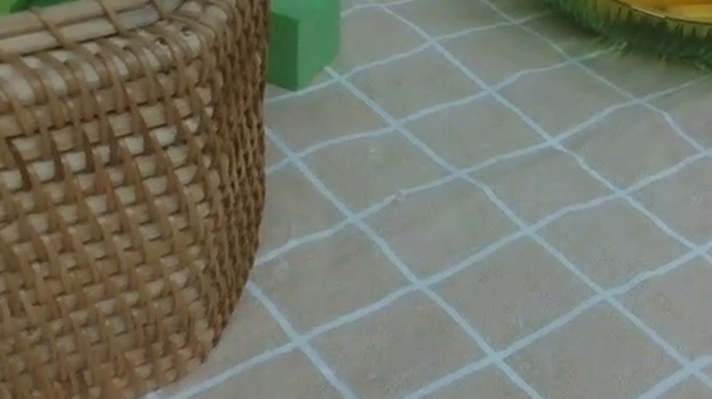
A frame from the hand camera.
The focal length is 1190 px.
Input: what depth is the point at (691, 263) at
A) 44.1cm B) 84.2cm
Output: A) 44.1cm
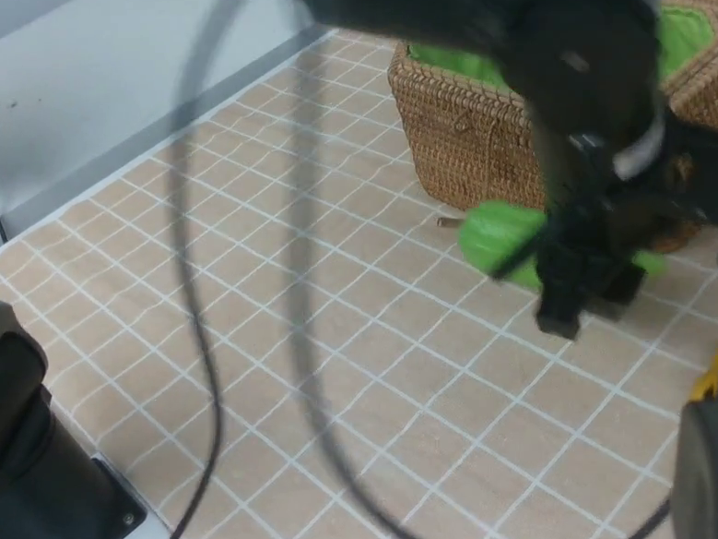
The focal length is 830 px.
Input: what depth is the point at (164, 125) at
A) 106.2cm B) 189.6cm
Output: A) 106.2cm
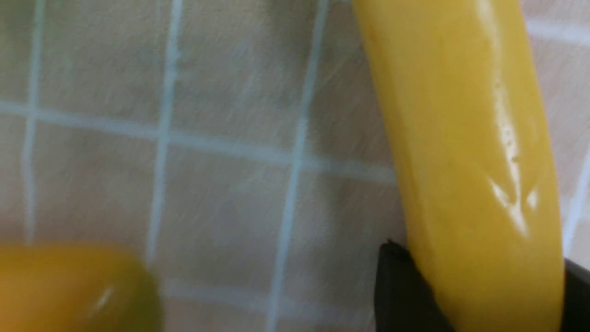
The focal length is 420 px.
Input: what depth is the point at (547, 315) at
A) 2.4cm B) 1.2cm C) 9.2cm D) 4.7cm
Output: C) 9.2cm
